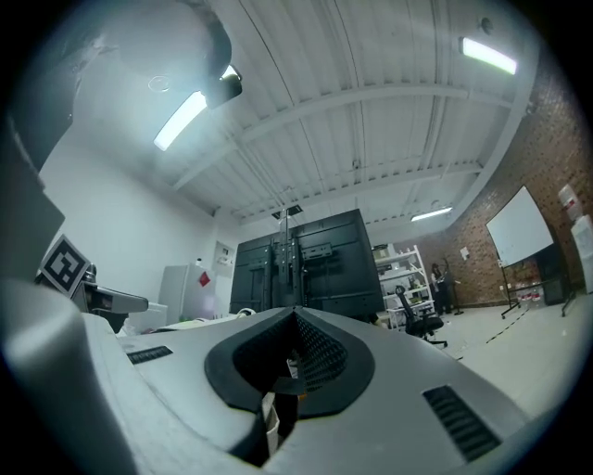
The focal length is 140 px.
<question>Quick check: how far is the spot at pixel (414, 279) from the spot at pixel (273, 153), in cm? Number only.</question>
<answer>402.1</answer>
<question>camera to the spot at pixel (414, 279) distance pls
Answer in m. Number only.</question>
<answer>2.765</answer>
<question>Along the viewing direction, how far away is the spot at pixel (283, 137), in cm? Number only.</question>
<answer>159.2</answer>
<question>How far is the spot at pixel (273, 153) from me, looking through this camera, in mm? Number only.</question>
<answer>1796</answer>
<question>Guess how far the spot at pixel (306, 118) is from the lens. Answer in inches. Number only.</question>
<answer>54.1</answer>
